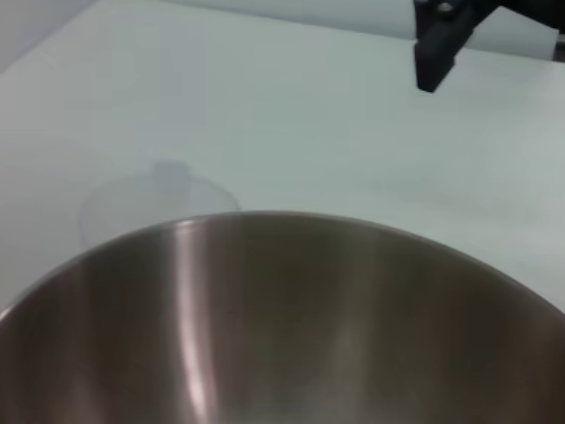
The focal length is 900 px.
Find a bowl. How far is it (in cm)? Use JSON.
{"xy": [301, 338], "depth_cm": 37.3}
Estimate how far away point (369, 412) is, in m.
0.368
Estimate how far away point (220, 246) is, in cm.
36.2
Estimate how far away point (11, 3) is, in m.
0.664
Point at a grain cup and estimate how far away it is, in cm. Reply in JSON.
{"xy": [158, 201], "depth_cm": 53.2}
